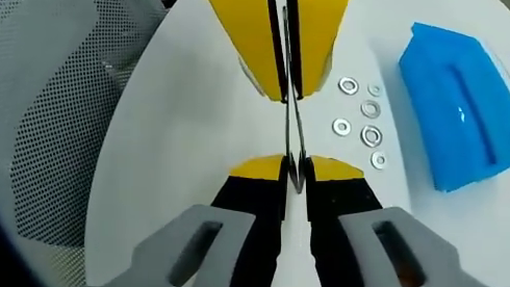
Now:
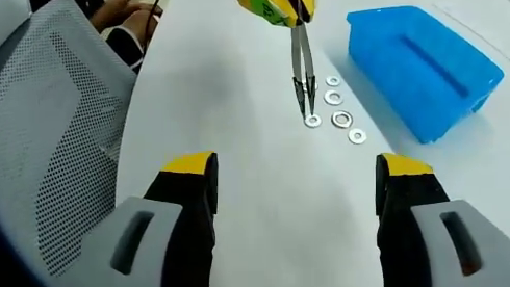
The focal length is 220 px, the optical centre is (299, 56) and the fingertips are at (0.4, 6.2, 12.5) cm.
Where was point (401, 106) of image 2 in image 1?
[433, 144]
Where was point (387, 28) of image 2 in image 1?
[445, 53]
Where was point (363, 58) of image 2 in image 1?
[412, 76]
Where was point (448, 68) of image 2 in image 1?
[485, 119]
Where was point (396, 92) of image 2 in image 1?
[431, 125]
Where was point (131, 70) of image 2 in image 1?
[161, 2]
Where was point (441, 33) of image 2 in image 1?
[492, 79]
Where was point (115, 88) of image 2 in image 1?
[138, 17]
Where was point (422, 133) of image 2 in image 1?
[440, 179]
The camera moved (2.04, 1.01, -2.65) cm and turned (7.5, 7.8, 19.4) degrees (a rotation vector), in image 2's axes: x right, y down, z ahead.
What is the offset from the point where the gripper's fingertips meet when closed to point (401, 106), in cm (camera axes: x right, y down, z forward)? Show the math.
Match in image 1: (433, 144)
Lens distortion: too large to triangulate
Estimated depth ~ 18.4 cm
Right of the camera ~ 9.4 cm
Down from the camera ~ 4.6 cm
Offset = (right, down, depth) - fingertips = (9.4, 4.6, 18.4) - (0.4, 6.2, 12.5) = (9.0, -1.6, 5.9) cm
Between the fingers? no
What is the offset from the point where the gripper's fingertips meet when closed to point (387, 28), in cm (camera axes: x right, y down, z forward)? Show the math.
Match in image 1: (445, 53)
Lens distortion: too large to triangulate
Estimated depth ~ 27.5 cm
Right of the camera ~ 11.8 cm
Down from the camera ~ -3.7 cm
Offset = (right, down, depth) - fingertips = (11.8, -3.7, 27.5) - (0.4, 6.2, 12.5) = (11.4, -9.9, 15.0) cm
Between the fingers? no
